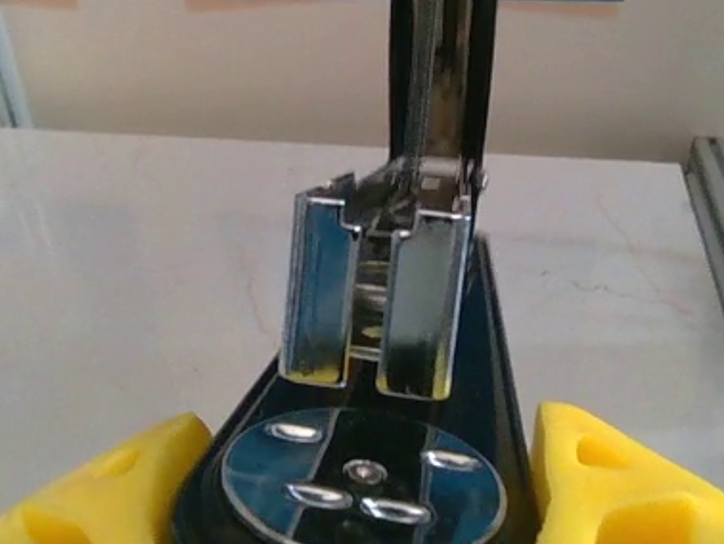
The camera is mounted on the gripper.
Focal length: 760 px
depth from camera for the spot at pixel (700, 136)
~685mm
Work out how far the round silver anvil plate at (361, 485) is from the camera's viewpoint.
~78mm
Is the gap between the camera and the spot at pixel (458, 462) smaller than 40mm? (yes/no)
No
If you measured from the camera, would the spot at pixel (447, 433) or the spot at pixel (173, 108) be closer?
The spot at pixel (447, 433)
